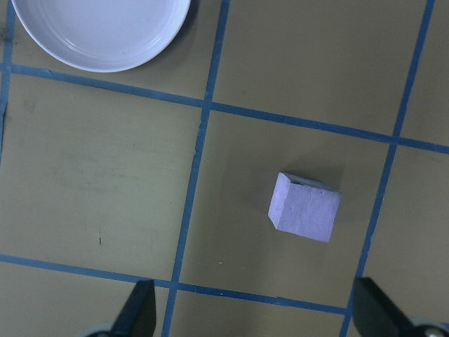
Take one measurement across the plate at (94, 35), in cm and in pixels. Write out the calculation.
Actual size: about 15.5 cm
Edges: (31, 36), (174, 36)
Size in pixels = 174 - 31 = 143 px
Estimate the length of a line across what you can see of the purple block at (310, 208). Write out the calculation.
Actual size: about 7.5 cm
Edges: (272, 199), (334, 215)
Size in pixels = sqrt((334 - 272)^2 + (215 - 199)^2) = 64 px
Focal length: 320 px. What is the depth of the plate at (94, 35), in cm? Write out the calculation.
Depth = focal length * actual size / size in pixels = 320 * 15.5 / 143 = 34.7 cm
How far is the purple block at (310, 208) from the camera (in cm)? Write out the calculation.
Depth = focal length * actual size / size in pixels = 320 * 7.5 / 64 = 37.5 cm
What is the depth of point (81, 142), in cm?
39.5
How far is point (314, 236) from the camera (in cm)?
36.2
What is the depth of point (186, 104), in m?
0.39
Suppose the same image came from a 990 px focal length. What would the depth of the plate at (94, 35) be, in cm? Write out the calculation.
Depth = focal length * actual size / size in pixels = 990 * 15.5 / 143 = 107.3 cm
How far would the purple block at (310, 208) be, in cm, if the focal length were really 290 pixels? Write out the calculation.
Depth = focal length * actual size / size in pixels = 290 * 7.5 / 64 = 34.0 cm
